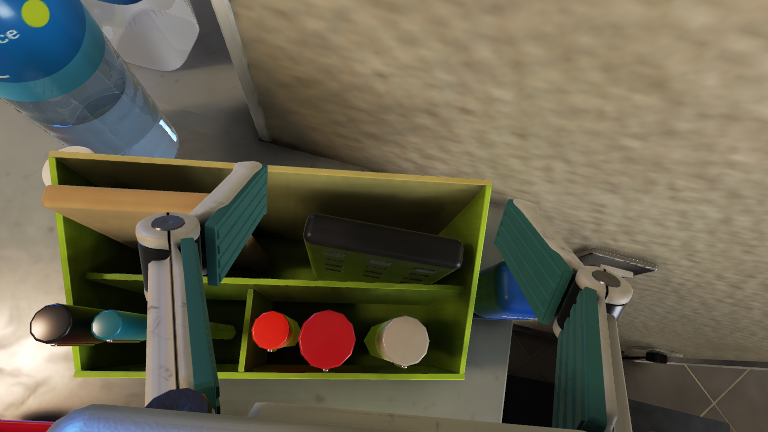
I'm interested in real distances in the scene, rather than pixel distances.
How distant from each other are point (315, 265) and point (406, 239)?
0.310ft

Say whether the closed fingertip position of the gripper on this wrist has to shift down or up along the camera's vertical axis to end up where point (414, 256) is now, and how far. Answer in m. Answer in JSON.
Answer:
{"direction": "down", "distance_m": 0.025}

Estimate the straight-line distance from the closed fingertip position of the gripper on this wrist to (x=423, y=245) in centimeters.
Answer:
7.1

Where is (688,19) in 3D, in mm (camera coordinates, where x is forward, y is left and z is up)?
(185, -145, 94)

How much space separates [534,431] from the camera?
0.060m

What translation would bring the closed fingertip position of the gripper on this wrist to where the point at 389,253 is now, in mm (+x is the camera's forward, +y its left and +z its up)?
(63, -2, -23)

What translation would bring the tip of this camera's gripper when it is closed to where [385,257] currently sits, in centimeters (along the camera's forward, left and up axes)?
(6.6, 0.1, -2.5)

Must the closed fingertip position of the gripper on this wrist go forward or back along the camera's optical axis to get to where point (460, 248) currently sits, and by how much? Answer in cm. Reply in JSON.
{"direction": "forward", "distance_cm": 6.8}

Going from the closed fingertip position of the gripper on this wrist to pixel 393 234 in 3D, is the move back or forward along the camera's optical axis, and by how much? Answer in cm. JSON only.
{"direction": "forward", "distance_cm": 6.5}

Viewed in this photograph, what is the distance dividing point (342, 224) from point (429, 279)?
0.086 meters

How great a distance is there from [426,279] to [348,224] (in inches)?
3.26

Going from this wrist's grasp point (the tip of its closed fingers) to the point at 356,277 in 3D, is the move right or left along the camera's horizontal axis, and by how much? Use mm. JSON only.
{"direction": "left", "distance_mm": 24}

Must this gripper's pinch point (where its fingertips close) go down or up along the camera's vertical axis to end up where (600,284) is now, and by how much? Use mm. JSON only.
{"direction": "down", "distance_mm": 22}

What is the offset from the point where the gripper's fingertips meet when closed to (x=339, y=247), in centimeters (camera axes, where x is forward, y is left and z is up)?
(6.2, 2.8, -1.9)

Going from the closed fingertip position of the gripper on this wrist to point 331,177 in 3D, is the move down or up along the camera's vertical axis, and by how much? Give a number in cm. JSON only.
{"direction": "up", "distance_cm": 2.3}

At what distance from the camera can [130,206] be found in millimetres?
194

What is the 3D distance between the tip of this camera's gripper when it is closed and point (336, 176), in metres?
0.068

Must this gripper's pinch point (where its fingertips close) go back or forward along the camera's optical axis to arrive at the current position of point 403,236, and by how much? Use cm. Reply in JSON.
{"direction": "forward", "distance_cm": 6.5}

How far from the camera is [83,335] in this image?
0.205 metres

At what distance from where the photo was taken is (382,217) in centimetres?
30.2
